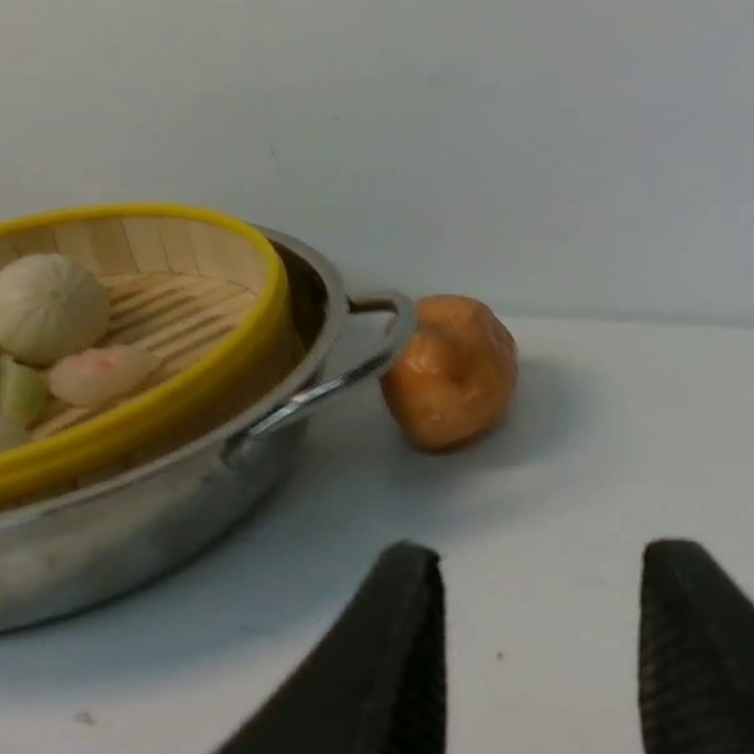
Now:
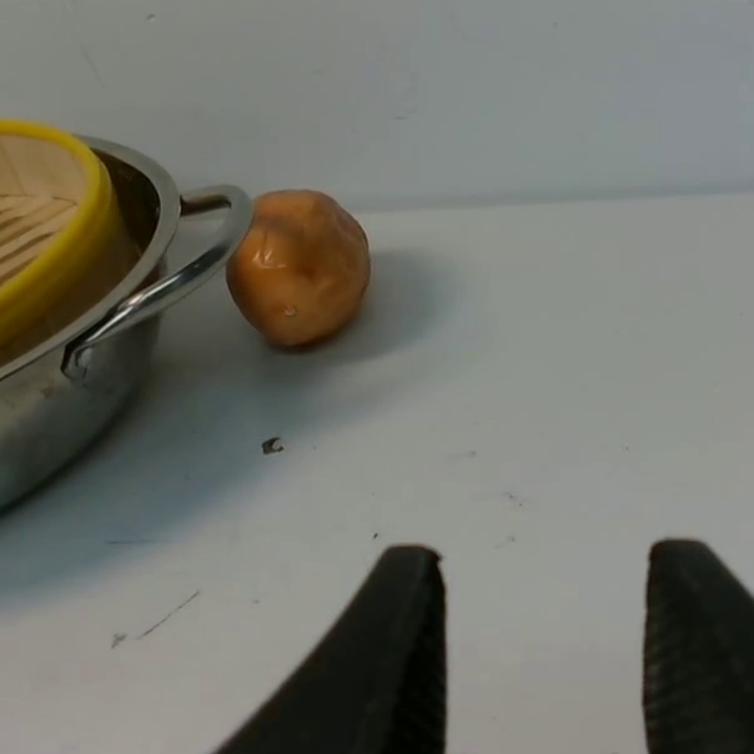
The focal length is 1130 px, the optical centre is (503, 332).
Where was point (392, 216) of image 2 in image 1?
[543, 321]
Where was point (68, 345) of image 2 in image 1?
[232, 436]
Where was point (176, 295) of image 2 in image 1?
[337, 396]
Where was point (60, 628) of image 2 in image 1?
[188, 715]
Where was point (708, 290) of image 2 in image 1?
out of view
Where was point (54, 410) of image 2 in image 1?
[208, 496]
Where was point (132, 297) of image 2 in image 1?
[296, 395]
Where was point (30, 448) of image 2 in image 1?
[180, 530]
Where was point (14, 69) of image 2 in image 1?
[201, 154]
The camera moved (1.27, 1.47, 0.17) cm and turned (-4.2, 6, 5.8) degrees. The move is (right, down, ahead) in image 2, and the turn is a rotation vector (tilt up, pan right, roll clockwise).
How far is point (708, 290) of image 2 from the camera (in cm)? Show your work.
Same point in image 1: out of view, so can't triangulate
Depth ≈ 50.1 cm
